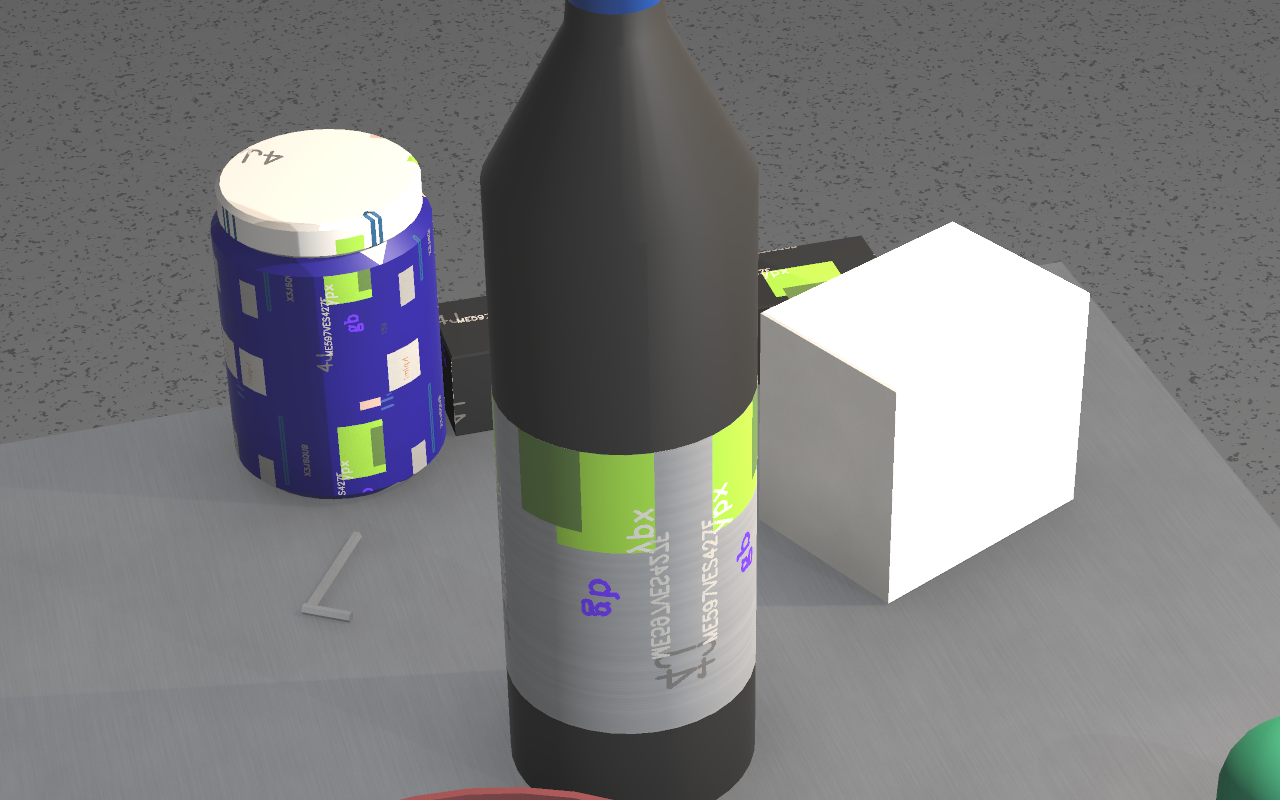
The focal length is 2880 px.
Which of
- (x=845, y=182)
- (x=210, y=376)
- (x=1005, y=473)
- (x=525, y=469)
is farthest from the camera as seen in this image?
(x=845, y=182)

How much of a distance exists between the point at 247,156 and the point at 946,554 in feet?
1.036

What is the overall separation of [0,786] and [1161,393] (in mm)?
508

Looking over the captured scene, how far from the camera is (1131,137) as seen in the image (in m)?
3.084

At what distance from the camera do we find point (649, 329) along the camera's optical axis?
89.0cm

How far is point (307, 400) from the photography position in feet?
3.712

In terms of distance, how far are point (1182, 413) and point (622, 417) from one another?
1.243 feet

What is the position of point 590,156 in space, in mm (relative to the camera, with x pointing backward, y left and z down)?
(-870, 15, -74)

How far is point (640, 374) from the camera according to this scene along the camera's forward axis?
0.898m

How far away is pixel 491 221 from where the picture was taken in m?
0.897

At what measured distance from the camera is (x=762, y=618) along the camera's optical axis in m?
1.095

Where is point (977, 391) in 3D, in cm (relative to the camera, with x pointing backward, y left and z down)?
(-108.0, -12.6, -0.3)

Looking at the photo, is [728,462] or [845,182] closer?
[728,462]

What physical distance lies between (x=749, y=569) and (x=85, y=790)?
25.1 cm

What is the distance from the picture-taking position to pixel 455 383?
1186 mm

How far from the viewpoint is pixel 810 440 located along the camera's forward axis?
1099 millimetres

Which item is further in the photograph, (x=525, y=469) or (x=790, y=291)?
(x=790, y=291)

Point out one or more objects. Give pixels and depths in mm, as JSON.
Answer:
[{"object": "jar", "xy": [329, 312], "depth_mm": 1109}, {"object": "hex key", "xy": [325, 584], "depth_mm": 1111}]
